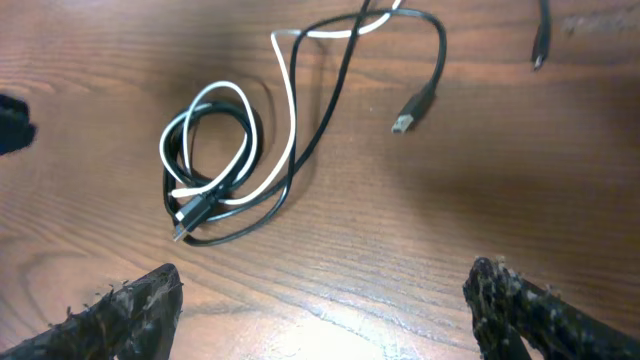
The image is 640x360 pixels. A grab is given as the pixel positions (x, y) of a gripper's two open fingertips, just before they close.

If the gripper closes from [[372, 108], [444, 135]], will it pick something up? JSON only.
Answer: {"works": true}

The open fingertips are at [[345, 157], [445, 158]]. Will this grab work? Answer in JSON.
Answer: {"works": false, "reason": "misses"}

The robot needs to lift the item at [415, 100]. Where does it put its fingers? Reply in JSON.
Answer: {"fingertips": [[388, 108], [437, 119]]}

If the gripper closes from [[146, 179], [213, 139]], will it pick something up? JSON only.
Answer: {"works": true}

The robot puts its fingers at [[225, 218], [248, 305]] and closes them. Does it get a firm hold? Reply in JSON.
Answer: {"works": false, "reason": "misses"}

